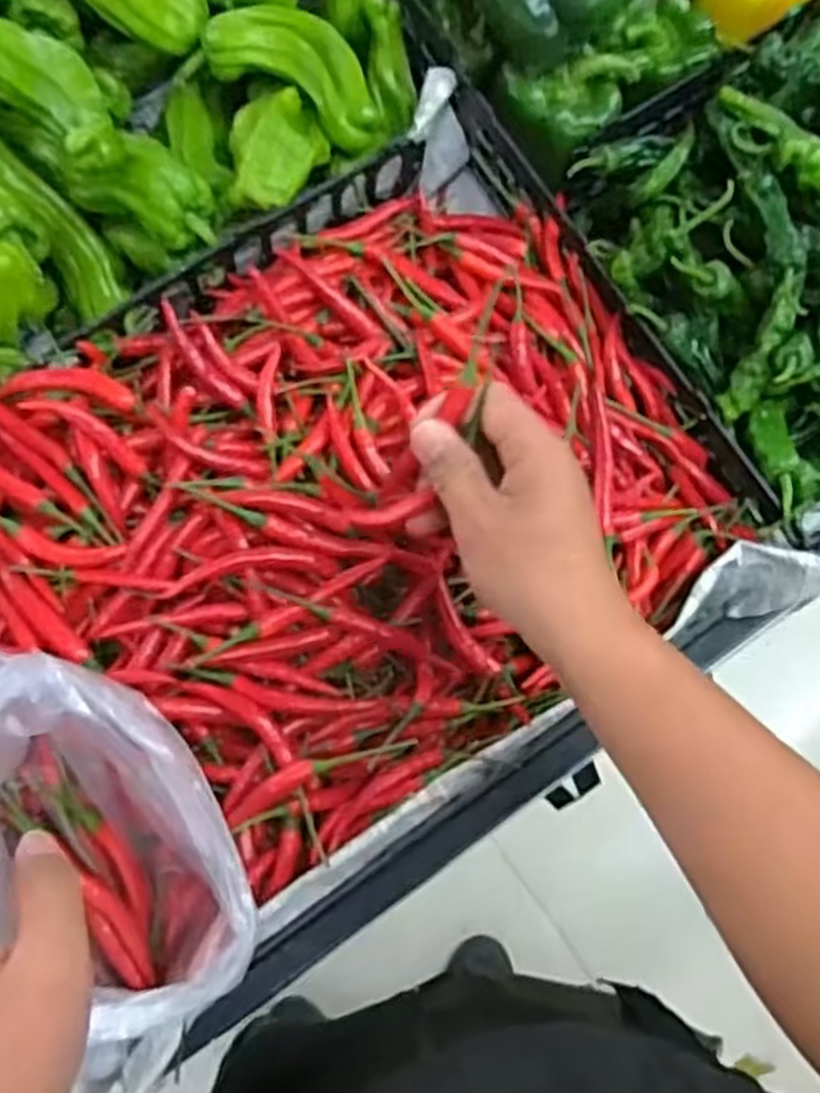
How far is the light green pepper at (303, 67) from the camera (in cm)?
54.6
